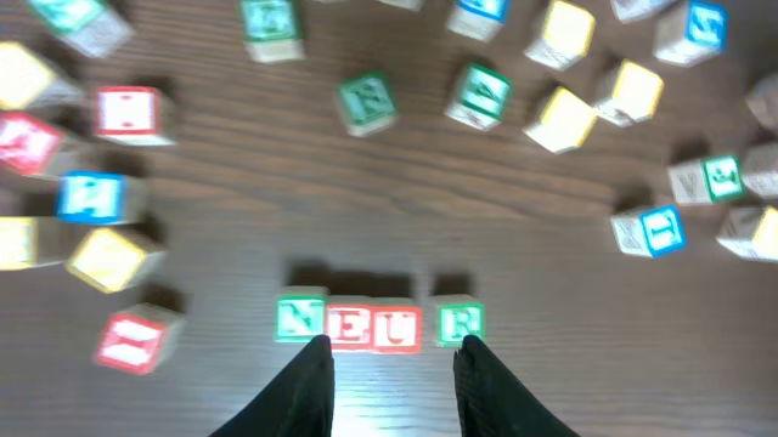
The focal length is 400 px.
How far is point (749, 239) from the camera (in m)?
0.292
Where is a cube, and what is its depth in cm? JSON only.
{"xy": [481, 89], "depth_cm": 26.3}
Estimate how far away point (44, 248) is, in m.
0.237
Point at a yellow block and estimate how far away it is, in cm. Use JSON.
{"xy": [28, 77], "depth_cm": 22.8}
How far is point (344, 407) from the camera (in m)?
0.281
